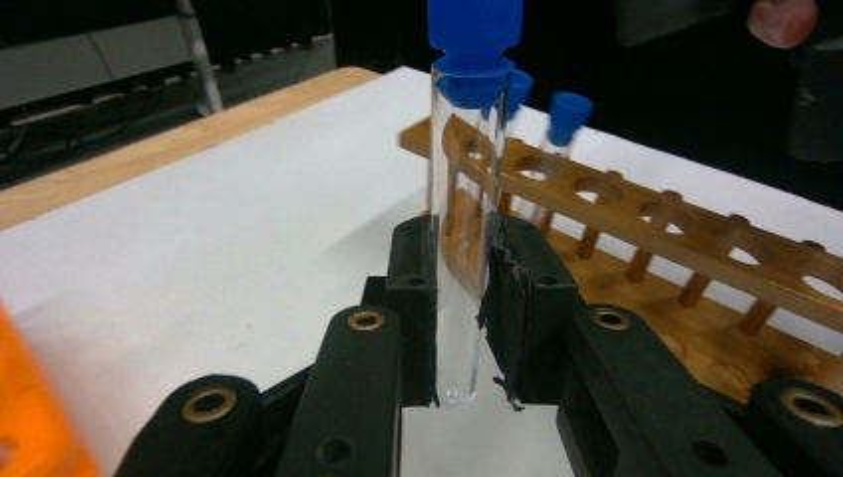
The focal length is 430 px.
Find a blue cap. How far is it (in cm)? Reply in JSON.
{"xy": [571, 106], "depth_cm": 18.6}
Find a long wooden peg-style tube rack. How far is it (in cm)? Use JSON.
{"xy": [732, 350], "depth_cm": 22.0}
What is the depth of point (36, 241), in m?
0.287
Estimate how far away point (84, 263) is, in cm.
27.3
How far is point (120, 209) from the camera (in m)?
0.315
